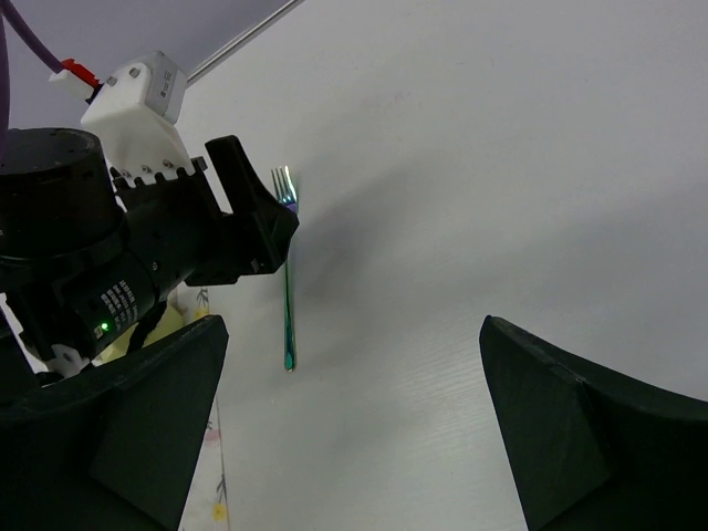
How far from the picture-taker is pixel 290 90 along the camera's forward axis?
52.0cm

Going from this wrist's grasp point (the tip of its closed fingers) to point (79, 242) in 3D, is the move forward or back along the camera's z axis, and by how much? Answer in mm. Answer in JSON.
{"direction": "forward", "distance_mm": 52}

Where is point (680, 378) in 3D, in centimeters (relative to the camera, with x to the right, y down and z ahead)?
(19.9, 6.9, 25.9)

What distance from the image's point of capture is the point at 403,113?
0.426 m

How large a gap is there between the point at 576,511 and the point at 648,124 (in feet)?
1.066

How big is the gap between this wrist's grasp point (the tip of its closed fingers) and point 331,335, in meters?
0.240

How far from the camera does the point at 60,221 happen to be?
7.56 inches

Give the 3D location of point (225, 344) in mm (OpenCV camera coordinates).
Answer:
(-44, 28, 152)

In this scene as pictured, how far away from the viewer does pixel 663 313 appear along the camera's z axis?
274 millimetres

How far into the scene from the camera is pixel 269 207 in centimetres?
34.2

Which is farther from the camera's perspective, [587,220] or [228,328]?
[228,328]

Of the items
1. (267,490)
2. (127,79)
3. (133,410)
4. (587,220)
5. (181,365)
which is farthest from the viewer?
(267,490)

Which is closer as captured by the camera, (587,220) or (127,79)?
(127,79)

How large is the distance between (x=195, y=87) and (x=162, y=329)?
1.223 feet

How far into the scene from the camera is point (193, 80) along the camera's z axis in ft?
2.131

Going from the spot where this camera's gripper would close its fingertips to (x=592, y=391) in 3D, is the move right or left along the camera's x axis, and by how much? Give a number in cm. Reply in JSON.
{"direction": "right", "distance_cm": 4.5}

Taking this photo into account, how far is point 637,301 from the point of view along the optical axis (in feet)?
0.927

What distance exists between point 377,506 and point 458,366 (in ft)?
0.390

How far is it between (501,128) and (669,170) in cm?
12.7

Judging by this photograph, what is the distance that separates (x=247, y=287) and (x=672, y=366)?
359mm

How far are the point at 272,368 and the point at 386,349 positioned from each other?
11.5 cm

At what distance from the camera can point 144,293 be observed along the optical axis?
24.3cm

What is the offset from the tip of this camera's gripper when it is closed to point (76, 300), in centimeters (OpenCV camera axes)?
(-13.3, -0.3, 6.1)

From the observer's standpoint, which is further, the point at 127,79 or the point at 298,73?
the point at 298,73

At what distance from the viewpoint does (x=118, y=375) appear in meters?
0.091

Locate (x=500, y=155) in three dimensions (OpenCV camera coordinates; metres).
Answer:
(0.126, -0.091, 0.363)

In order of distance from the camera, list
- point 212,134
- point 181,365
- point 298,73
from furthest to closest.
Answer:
point 212,134
point 298,73
point 181,365
